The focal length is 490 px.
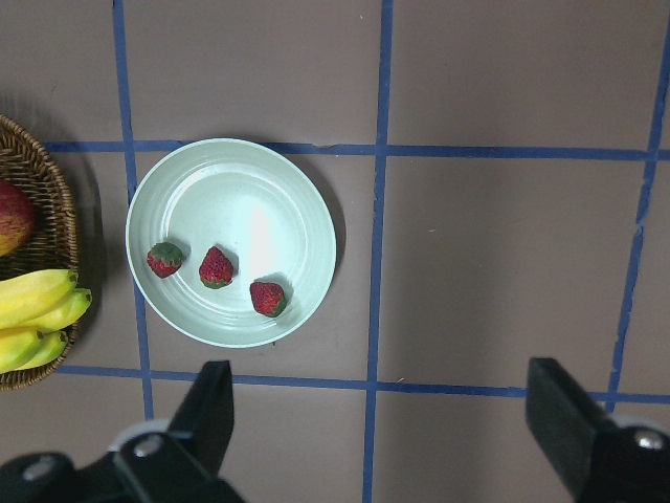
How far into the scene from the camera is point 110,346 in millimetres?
513

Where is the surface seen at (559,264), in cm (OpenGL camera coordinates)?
(20.2, -1.3, -45.7)

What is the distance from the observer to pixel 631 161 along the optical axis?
0.43m

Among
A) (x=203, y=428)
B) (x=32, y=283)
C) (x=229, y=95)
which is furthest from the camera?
(x=229, y=95)

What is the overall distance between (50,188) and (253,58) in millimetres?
229

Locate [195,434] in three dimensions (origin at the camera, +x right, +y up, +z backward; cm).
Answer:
(-3.3, -4.1, -10.9)

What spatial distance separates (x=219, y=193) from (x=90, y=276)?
0.542 feet

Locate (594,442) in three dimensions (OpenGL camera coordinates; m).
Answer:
(0.054, -0.042, -0.106)

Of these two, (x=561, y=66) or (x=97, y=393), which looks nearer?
(x=561, y=66)

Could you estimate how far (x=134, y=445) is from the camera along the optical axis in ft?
0.32

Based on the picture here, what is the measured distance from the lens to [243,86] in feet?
1.45

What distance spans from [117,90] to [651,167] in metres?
0.49

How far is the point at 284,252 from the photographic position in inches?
18.43

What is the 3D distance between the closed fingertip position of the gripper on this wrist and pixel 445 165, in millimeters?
318

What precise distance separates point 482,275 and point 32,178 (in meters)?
0.44

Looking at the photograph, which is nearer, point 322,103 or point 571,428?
point 571,428

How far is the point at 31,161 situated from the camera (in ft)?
1.50

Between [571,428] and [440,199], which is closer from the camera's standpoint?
[571,428]

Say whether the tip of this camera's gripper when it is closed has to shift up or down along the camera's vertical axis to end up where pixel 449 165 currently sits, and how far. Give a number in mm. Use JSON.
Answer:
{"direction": "up", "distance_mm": 116}

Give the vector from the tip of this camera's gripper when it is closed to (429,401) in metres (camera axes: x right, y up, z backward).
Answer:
(0.077, -0.116, -0.341)

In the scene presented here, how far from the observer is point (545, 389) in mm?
130

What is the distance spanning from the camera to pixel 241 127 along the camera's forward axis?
45.0 cm

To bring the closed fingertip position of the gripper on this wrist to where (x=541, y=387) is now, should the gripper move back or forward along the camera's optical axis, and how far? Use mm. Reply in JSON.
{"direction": "back", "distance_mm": 26}

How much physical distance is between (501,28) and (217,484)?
17.01 inches

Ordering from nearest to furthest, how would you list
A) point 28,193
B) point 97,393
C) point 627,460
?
point 627,460, point 28,193, point 97,393

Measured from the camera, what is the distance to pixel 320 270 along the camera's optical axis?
45.8 centimetres
